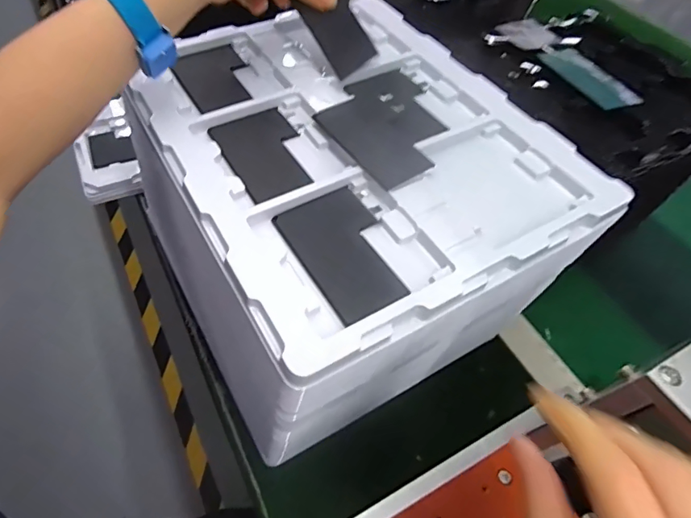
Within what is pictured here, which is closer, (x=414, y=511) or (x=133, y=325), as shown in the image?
(x=414, y=511)

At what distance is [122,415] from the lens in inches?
39.45

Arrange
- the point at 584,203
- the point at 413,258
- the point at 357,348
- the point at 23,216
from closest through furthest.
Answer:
1. the point at 357,348
2. the point at 413,258
3. the point at 584,203
4. the point at 23,216

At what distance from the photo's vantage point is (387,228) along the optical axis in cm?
32.4

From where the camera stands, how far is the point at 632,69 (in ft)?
1.80

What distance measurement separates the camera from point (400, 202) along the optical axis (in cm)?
32.8

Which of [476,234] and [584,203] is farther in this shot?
[584,203]

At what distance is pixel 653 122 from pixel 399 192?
318 millimetres

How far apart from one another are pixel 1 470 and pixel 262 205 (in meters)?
0.82

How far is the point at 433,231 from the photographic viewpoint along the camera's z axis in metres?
0.32

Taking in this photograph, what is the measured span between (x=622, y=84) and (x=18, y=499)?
1092mm

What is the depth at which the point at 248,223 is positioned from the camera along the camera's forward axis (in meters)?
0.30

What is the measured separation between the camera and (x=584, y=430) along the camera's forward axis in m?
0.22

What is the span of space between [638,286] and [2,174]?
72.8 centimetres

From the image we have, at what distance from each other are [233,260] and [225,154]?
0.318 ft

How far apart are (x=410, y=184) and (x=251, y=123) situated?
134 millimetres

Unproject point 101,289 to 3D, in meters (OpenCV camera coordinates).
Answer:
(-0.614, 0.080, 1.110)

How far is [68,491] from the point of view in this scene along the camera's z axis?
33.96 inches

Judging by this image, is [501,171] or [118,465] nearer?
[501,171]

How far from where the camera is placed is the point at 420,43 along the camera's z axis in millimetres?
440

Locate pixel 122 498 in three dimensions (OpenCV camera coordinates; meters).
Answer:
(-0.446, 0.474, 0.931)

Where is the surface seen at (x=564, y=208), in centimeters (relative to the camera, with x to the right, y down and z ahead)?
(14.9, -3.8, 35.4)

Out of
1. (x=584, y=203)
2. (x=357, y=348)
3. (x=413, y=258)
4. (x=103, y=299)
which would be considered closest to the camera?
(x=357, y=348)
